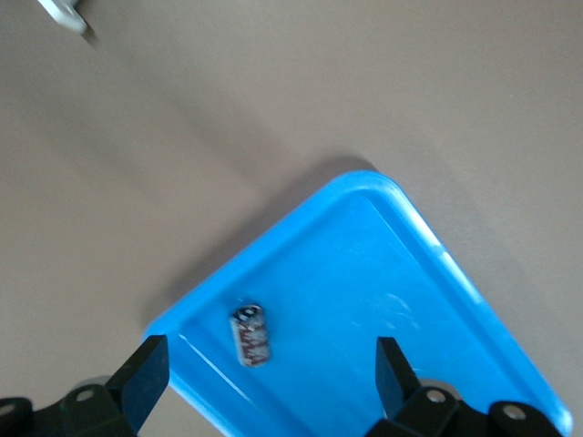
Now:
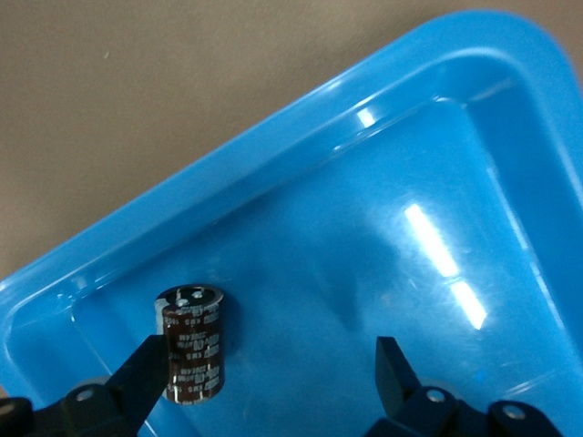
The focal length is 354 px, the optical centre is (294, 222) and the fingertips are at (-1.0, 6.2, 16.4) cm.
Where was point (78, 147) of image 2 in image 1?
[169, 248]
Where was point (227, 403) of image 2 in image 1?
[275, 364]
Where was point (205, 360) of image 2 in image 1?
[261, 344]
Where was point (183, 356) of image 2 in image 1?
[249, 343]
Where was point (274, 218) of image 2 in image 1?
[281, 267]
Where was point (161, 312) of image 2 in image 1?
[233, 323]
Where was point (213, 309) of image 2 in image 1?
[260, 318]
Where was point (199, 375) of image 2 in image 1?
[259, 351]
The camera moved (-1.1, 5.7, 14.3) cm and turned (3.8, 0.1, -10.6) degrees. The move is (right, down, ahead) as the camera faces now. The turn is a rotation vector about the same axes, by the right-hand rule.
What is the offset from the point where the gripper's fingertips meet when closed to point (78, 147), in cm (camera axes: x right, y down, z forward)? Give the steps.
Match in image 1: (169, 248)
Lens distortion: small
Without the rotation = (169, 248) rotated by (-3.8, -0.1, 10.6) degrees = (163, 248)
Shift in y = 248 - 147 = 101 px
Pixels from centre = 248 - 222 = 26 px
Depth = (focal length * move down - pixels from centre * move ahead) / shift = (354 * 5.7 - 26 * 14.3) / 101 = (2017.8 - 371.8) / 101 = 1646 / 101 = 16.3 cm
Right of the camera = (x - centre x) * depth / focal length = (78 - 294) * 16.3 / 354 = -9.9 cm
Down from the camera = (y - centre y) * depth / focal length = (147 - 222) * 16.3 / 354 = -3.5 cm
Offset = (right, down, depth) - fingertips = (-9.9, -3.5, 16.3) - (-1.0, 6.2, 16.4) = (-8.9, -9.7, -0.1) cm
If I closed now, would that point be between the fingertips? no
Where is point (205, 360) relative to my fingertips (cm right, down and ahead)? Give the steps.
Match in image 1: (261, 344)
Lens distortion: small
Without the rotation = (261, 344) rotated by (-3.8, -0.1, 10.6) degrees = (235, 362)
Shift in x = 235 - 205 = 30 px
Pixels from centre = 235 - 294 = -59 px
Depth = (focal length * move right - pixels from centre * move ahead) / shift = (354 * (-1.1) - (-59) * 14.3) / 30 = (-389.4 - (-843.7)) / 30 = 454.3 / 30 = 15.1 cm
Right of the camera = (x - centre x) * depth / focal length = (205 - 294) * 15.1 / 354 = -3.8 cm
Down from the camera = (y - centre y) * depth / focal length = (360 - 222) * 15.1 / 354 = 5.9 cm
Offset = (right, down, depth) - fingertips = (-3.8, 5.9, 15.1) - (-1.0, 6.2, 16.4) = (-2.8, -0.3, -1.3) cm
If I closed now, would that point be between the fingertips? maybe
